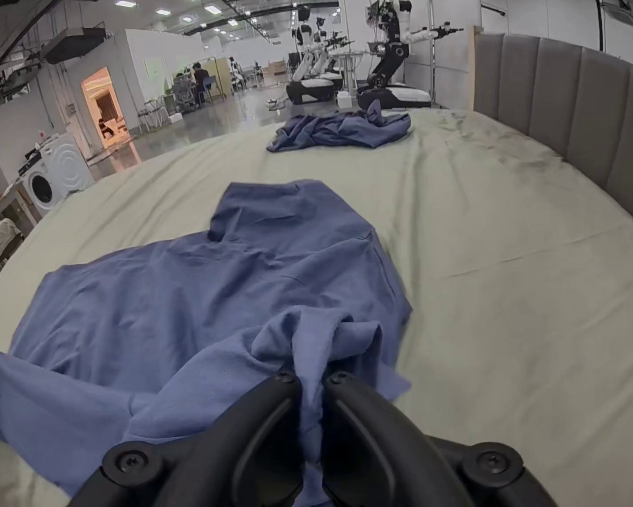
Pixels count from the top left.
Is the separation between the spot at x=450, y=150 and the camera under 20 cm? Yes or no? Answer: No.
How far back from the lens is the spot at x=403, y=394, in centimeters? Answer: 15.8 cm.
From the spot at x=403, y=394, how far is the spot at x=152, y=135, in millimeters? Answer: 6333 mm.
